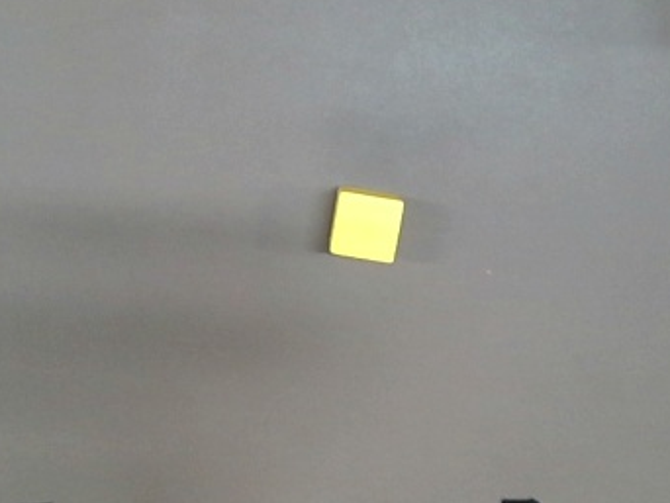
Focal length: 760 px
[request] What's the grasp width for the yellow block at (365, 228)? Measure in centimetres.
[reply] 5.7 centimetres
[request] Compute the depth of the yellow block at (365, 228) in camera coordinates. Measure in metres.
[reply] 0.580 metres
